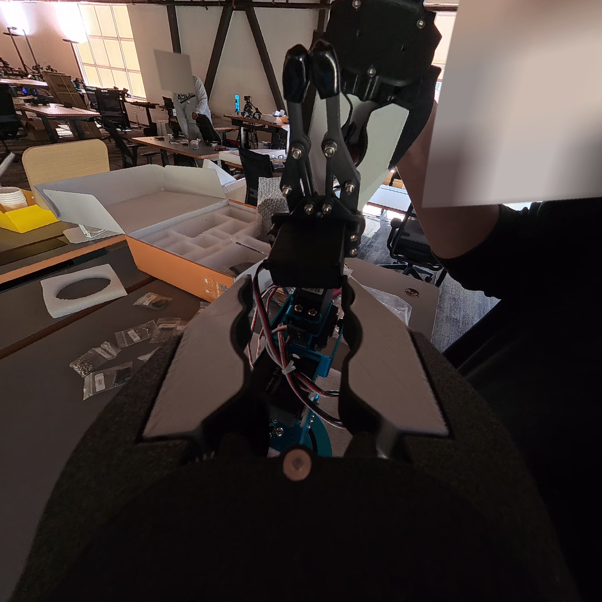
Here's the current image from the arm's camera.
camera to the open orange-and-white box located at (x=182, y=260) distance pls 0.489m.
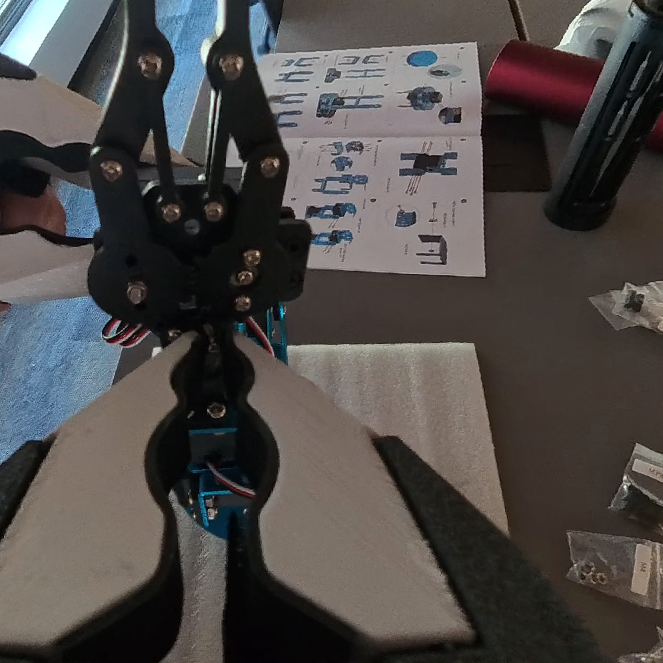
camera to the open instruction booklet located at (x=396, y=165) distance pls 0.641m.
